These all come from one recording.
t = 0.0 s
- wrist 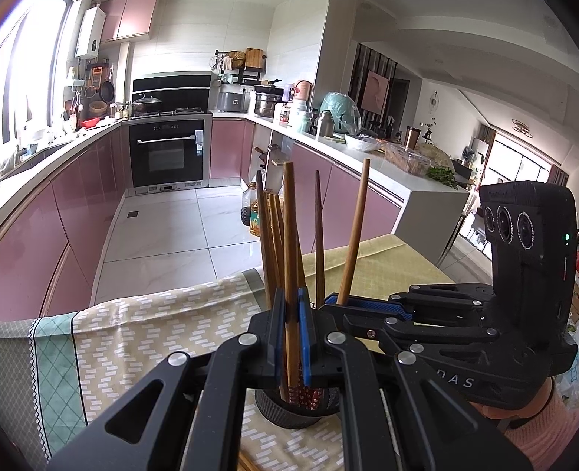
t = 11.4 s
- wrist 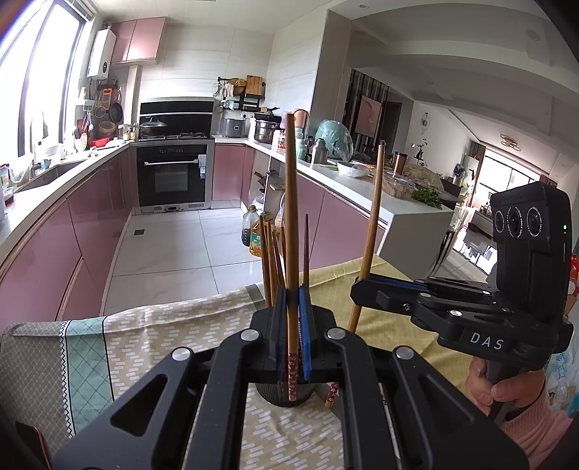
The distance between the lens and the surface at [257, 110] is 246cm.
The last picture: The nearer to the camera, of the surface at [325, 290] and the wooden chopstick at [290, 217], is the wooden chopstick at [290, 217].
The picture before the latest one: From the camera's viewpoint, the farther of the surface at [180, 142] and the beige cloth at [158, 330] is the surface at [180, 142].
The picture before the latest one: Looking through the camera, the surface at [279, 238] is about 16cm away.
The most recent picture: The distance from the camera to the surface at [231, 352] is 7cm.
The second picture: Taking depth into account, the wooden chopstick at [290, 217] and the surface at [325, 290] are 35cm apart.
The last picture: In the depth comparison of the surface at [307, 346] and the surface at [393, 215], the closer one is the surface at [307, 346].
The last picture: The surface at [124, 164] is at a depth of 151cm.
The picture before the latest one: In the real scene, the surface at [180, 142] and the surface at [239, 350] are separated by 223cm, point to point.
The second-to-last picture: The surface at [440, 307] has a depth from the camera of 12cm.
